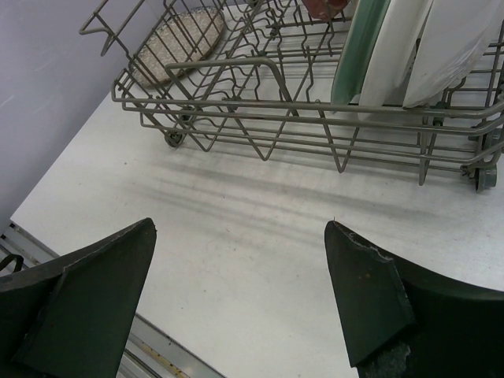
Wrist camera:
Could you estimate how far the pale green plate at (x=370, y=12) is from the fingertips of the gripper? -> 0.226 meters.
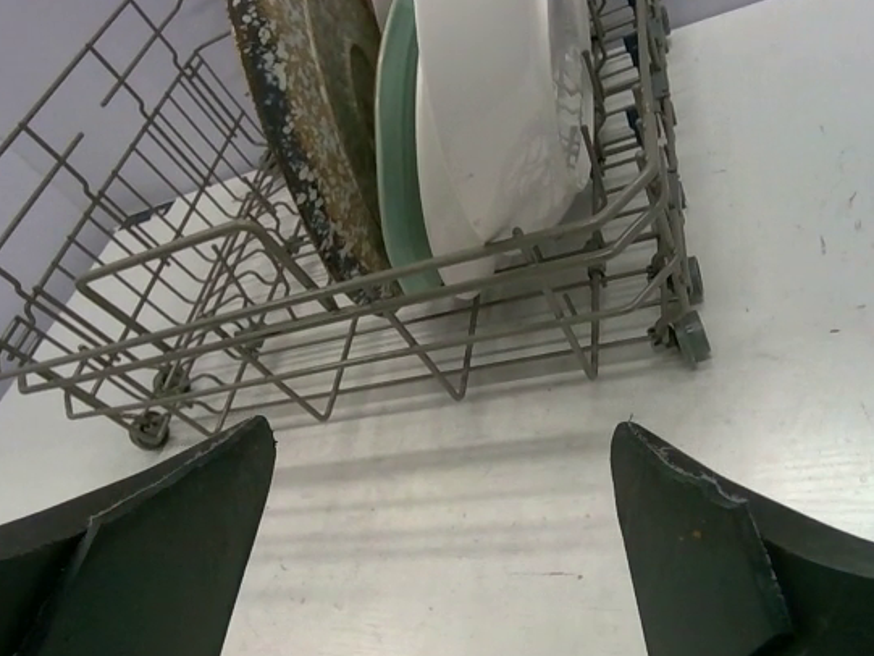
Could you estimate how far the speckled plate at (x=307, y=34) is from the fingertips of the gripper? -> 0.245 meters.
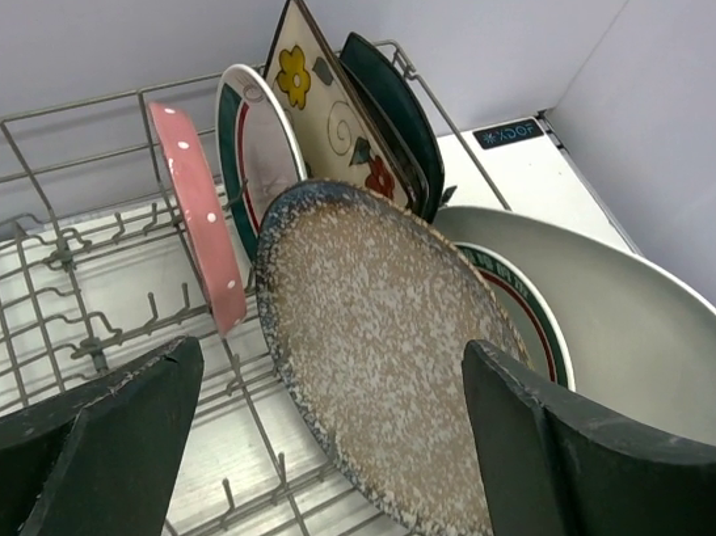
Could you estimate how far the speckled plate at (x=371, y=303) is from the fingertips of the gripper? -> 0.187 meters.
